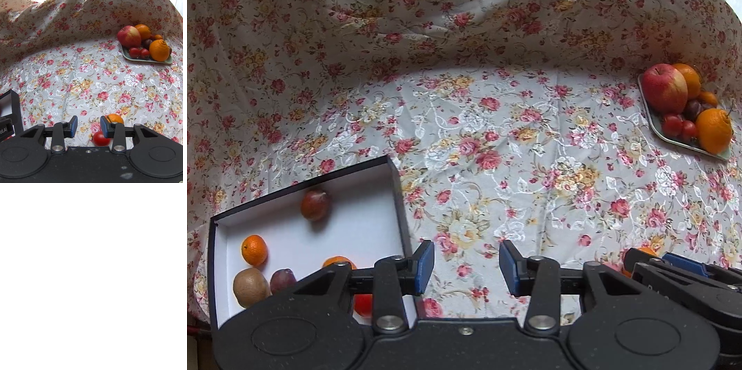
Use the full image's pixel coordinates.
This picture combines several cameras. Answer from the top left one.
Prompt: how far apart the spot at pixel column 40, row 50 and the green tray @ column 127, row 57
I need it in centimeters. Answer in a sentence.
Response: They're about 32.7 centimetres apart.

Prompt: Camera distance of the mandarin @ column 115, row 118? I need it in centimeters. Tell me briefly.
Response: Roughly 19.2 centimetres.

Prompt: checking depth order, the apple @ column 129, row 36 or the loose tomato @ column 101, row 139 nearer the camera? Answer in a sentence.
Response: That would be the loose tomato.

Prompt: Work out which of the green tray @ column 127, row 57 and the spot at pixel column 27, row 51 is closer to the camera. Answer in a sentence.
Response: The nearer one is the green tray @ column 127, row 57.

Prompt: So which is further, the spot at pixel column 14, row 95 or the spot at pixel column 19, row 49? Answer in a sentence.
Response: The farther one is the spot at pixel column 19, row 49.

